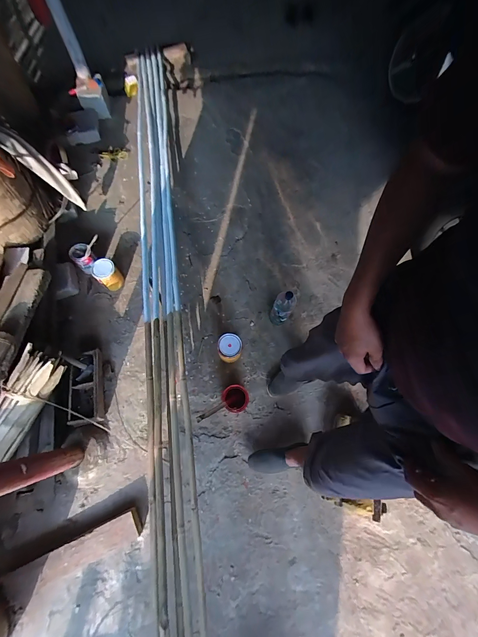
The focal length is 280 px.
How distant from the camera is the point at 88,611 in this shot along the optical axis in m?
0.959

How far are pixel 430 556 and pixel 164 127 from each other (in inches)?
96.57

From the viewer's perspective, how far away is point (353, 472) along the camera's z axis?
1.925ft

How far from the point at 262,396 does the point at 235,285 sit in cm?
55.2

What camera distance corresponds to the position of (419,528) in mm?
1094

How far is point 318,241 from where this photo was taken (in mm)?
1496

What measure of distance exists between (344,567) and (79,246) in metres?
1.747

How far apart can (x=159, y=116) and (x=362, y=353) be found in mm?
1891

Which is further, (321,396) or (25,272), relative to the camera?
(321,396)

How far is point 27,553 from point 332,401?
1262 mm

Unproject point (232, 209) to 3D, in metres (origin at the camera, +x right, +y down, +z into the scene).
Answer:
(-0.039, -0.612, 1.545)

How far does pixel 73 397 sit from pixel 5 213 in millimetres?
818

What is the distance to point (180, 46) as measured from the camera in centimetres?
176.8

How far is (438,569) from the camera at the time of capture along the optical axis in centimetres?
106.1

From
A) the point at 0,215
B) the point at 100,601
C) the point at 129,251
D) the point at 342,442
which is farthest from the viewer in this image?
the point at 129,251

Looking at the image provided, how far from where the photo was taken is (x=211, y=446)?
116.6cm

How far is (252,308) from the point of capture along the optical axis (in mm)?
1364

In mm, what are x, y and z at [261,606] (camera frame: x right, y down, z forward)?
(80, 1038, 994)

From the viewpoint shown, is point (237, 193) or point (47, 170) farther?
point (237, 193)

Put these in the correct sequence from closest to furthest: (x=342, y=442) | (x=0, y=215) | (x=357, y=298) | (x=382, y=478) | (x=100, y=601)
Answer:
(x=357, y=298), (x=382, y=478), (x=342, y=442), (x=100, y=601), (x=0, y=215)

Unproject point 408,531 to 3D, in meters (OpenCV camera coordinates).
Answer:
(0.671, 0.844, 1.094)

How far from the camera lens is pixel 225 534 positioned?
3.493 ft

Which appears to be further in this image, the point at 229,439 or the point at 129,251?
the point at 129,251
